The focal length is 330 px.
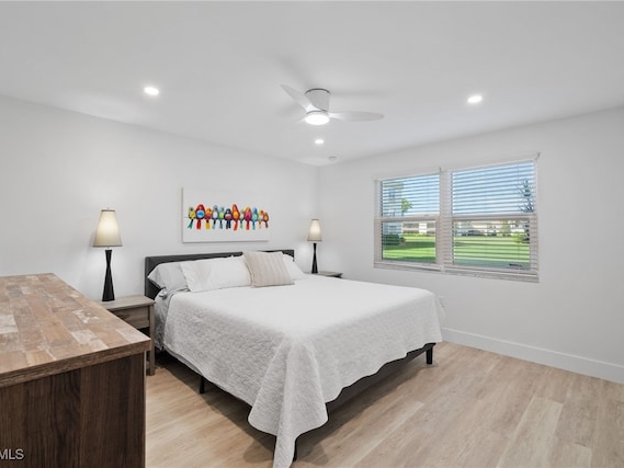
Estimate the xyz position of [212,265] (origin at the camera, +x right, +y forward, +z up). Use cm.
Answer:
(-104, 335, -33)

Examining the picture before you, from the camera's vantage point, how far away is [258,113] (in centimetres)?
302

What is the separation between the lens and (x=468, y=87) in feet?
8.33

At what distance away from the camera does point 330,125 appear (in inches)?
134

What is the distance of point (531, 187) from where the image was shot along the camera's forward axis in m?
3.47

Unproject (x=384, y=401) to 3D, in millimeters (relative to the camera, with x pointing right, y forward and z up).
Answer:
(555, 2548, -1296)

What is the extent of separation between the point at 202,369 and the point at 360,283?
1.85 meters

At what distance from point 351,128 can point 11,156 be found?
10.1ft

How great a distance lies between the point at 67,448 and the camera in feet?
2.61

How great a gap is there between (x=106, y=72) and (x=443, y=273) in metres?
3.89

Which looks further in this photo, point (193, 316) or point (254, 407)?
point (193, 316)

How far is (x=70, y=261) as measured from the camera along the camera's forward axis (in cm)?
291

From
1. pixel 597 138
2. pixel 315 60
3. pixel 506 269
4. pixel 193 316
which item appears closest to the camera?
pixel 315 60

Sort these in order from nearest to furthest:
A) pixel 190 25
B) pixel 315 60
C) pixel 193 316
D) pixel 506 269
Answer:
pixel 190 25
pixel 315 60
pixel 193 316
pixel 506 269

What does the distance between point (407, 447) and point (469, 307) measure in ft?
7.39

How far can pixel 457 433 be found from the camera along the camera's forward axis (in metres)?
2.16

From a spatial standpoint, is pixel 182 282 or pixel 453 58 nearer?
pixel 453 58

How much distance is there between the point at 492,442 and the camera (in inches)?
81.9

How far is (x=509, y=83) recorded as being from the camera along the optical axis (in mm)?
2496

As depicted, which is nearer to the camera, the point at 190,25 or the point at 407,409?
the point at 190,25

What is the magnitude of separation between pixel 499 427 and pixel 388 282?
7.77 ft

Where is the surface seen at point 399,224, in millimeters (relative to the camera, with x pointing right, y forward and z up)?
(1189, 4504, 135)

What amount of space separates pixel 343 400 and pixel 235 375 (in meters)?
0.73
